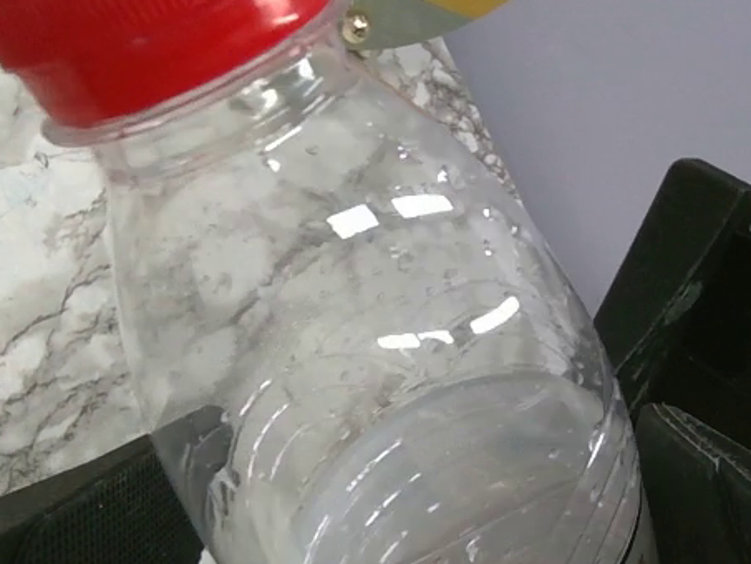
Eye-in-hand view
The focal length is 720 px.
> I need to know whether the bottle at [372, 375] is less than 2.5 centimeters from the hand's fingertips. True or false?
false
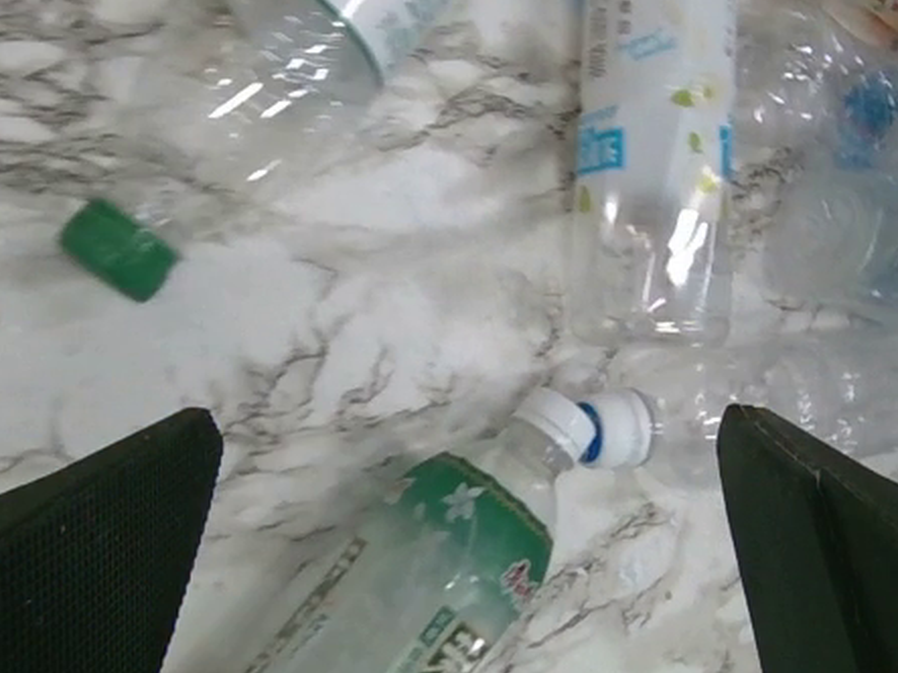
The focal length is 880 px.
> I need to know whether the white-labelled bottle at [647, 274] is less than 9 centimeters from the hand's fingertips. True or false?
false
